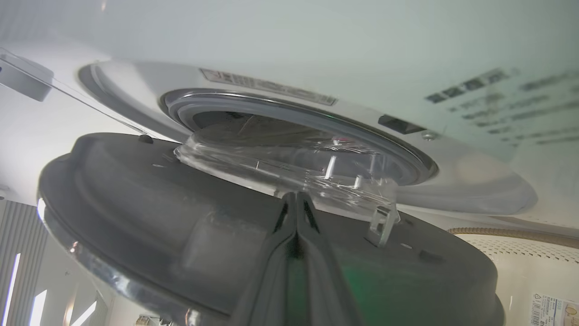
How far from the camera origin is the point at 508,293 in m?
0.393

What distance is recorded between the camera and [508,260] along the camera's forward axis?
0.380 metres

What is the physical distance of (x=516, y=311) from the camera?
1.240 feet
